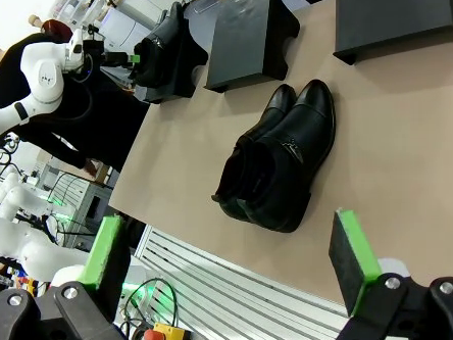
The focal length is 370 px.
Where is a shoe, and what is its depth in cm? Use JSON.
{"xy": [290, 152], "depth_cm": 55.1}
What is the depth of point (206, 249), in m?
0.709
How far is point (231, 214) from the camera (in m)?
0.612
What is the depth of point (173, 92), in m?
1.066
